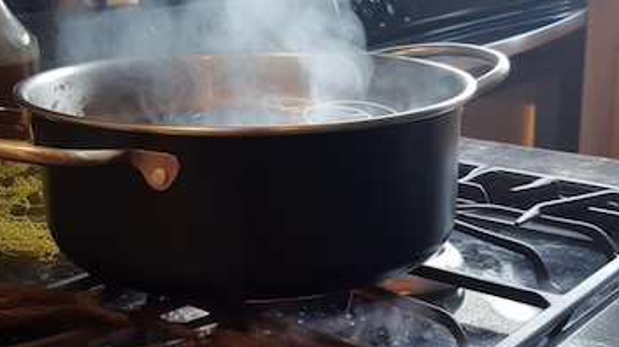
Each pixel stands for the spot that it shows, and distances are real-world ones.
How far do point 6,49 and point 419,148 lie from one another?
1.95 feet

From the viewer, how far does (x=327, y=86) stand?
2.69 feet

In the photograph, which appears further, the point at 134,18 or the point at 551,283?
the point at 134,18

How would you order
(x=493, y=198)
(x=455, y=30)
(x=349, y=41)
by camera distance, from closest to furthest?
(x=493, y=198) → (x=349, y=41) → (x=455, y=30)

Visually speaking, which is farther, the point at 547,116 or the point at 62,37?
the point at 547,116

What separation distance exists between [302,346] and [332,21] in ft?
3.00

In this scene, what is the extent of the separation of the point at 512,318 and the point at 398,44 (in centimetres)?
109

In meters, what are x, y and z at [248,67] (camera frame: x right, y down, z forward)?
(-0.05, -0.08, 0.82)

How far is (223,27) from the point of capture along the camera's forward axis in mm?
1297

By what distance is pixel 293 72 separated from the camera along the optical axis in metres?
0.83

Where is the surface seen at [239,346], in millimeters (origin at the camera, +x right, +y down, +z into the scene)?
(-41, 101, 604)

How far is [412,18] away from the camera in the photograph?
1.78 metres

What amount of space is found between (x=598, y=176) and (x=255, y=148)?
55 cm

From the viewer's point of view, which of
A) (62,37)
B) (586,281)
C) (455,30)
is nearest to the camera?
(586,281)

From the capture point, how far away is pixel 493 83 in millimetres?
703

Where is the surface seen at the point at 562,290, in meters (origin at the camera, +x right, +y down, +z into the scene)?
(0.18, 0.08, 0.74)

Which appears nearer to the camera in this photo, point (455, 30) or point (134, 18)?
point (134, 18)

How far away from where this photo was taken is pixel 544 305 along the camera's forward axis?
2.20 ft

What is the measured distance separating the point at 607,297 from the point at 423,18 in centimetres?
116

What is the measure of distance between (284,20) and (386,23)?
21.7 inches

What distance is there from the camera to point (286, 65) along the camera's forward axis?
0.82 meters

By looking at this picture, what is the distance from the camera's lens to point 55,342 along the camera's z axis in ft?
1.99

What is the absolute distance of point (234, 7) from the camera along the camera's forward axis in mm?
1298
